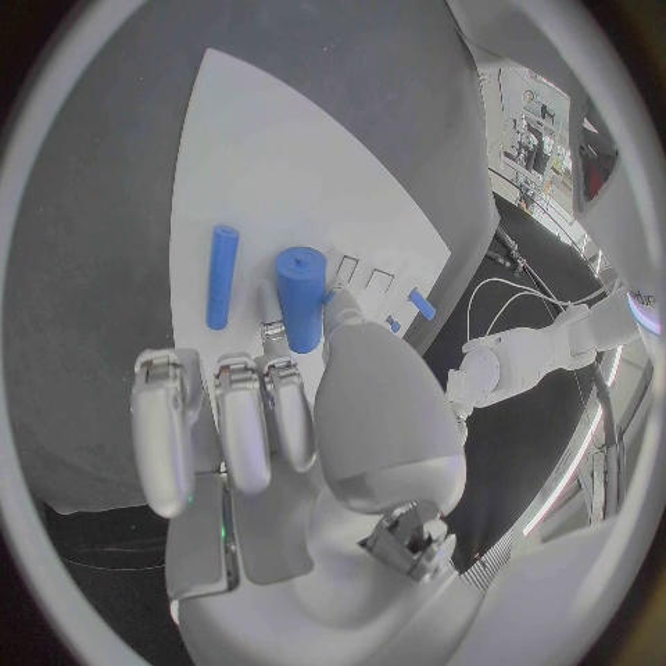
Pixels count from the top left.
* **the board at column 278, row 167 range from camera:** 4 in
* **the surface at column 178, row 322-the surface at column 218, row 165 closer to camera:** the surface at column 218, row 165
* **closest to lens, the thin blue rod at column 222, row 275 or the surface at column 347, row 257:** the thin blue rod at column 222, row 275
